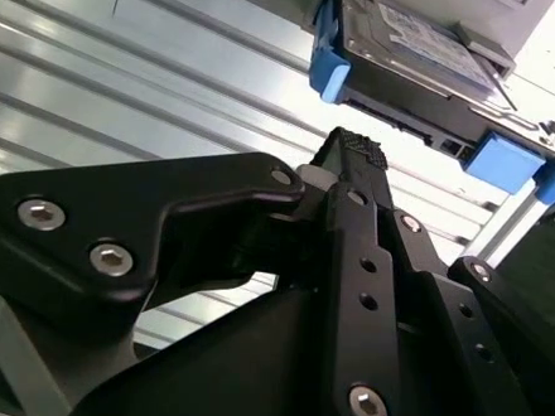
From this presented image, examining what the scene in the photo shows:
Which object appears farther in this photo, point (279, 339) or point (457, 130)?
point (457, 130)

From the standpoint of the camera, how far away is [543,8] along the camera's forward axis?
0.974 feet

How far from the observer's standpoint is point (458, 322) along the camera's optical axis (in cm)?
8.8

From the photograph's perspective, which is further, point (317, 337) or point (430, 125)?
point (430, 125)

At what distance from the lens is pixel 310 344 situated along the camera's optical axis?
7.9cm

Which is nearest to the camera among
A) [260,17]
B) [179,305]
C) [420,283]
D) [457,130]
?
[420,283]

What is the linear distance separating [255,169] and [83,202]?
0.039m

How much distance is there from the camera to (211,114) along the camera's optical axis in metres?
0.376

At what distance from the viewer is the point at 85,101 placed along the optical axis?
380 millimetres

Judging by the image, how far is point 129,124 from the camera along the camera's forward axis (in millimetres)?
388

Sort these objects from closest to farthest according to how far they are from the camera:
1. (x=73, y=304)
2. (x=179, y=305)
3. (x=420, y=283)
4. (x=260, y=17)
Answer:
1. (x=73, y=304)
2. (x=420, y=283)
3. (x=260, y=17)
4. (x=179, y=305)

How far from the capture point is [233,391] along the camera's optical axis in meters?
0.067

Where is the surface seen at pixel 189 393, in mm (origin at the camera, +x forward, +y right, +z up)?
(65, -11, -23)

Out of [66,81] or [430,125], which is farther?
[66,81]

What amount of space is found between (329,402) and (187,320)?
0.459 m

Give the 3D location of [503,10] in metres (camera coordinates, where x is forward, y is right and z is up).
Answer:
(0.300, 0.143, 0.125)

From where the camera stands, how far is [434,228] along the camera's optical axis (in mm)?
416

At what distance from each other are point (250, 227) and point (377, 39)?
0.135 m

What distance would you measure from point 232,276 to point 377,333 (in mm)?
41

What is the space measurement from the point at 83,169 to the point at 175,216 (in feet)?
0.055

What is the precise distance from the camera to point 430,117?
0.194 metres

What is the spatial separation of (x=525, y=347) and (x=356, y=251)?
40 mm

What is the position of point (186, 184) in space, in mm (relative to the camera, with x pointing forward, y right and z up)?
(95, -17, 4)
